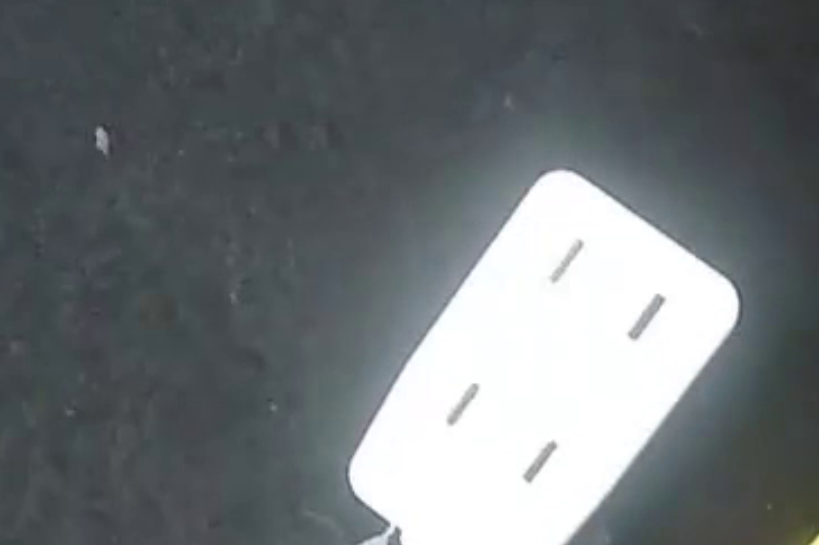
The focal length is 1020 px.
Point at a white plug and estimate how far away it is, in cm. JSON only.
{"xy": [586, 319], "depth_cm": 13.6}
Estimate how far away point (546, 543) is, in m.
0.14
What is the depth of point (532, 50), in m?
0.15
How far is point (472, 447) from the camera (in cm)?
13.6
